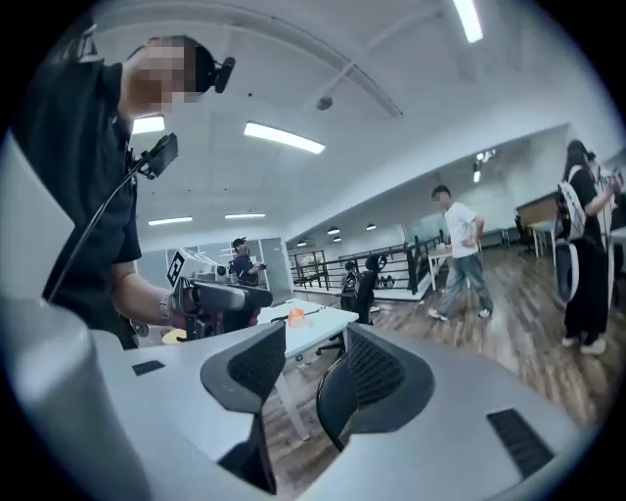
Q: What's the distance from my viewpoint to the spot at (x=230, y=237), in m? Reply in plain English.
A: The spot at (x=230, y=237) sits 4.684 meters from the camera.
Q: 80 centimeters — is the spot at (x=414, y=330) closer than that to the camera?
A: No
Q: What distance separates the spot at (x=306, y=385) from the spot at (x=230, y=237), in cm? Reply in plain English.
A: Measured in 3D, the distance from the spot at (x=306, y=385) to the spot at (x=230, y=237) is 489.9 centimeters.
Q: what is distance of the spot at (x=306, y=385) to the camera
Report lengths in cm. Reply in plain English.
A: Relative to the camera, the spot at (x=306, y=385) sits at a depth of 111.9 centimeters.
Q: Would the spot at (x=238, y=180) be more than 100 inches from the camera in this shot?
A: Yes
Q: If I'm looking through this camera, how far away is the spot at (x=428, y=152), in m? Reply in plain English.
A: Looking through the camera, the spot at (x=428, y=152) is about 1.814 meters away.
